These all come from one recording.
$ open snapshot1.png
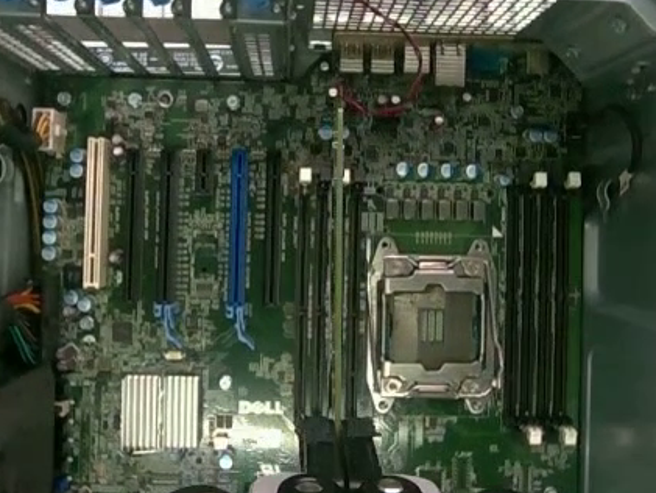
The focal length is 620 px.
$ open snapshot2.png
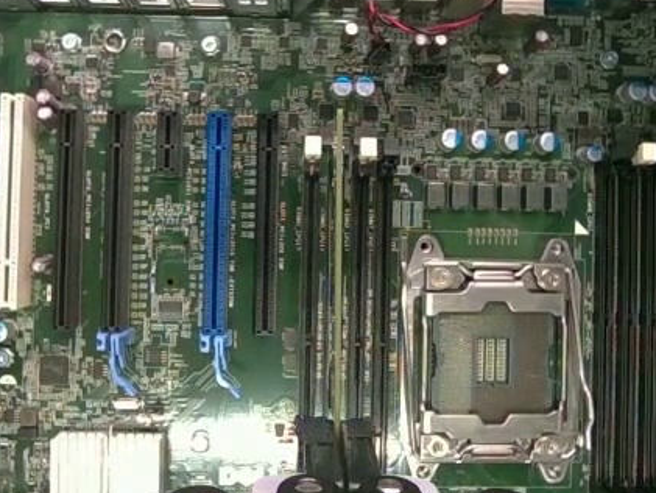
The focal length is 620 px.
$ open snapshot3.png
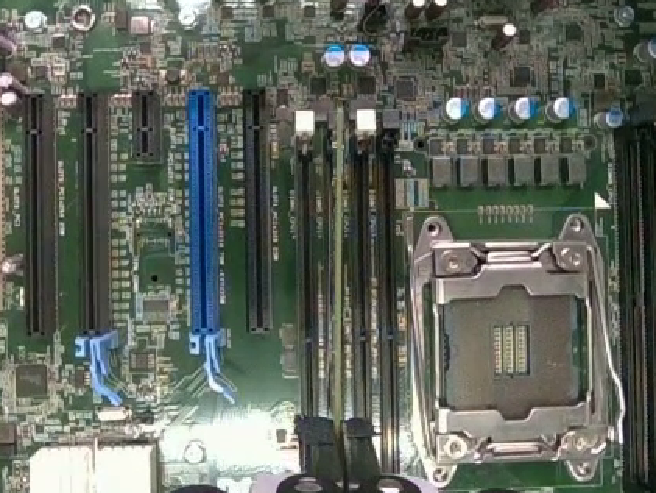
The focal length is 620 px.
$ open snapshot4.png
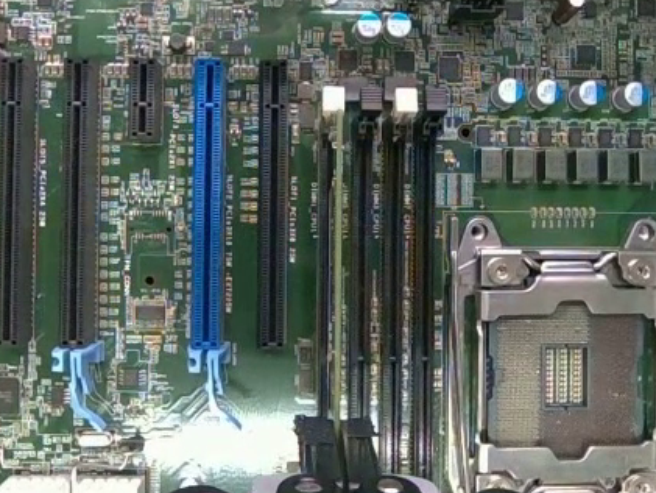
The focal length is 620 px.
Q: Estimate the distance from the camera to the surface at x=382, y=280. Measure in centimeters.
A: 20.1cm
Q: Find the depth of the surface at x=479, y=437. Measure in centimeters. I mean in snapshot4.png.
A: 20.2cm
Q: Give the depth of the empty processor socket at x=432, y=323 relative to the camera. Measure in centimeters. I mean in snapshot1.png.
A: 36.9cm
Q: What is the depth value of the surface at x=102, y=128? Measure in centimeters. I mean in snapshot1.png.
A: 35.6cm
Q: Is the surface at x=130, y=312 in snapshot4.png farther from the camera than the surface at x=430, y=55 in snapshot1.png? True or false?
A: False
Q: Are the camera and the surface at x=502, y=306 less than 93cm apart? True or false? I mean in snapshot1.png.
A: True
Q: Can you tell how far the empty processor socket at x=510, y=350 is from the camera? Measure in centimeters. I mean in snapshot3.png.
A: 23.9cm
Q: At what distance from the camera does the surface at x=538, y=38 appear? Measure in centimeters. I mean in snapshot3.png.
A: 23.8cm
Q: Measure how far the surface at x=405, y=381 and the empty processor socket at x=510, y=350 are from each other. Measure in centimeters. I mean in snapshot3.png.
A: 4.2cm
